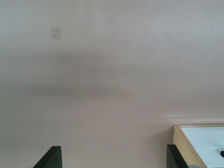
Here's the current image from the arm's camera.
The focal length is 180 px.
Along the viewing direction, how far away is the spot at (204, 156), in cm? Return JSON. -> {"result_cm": 39.7}
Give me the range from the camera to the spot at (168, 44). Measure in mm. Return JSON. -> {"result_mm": 485}
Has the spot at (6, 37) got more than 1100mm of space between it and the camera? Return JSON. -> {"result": false}
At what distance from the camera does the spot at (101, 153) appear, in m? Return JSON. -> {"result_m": 0.585}
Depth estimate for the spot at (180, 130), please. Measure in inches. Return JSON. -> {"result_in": 20.5}
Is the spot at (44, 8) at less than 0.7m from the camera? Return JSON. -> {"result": true}
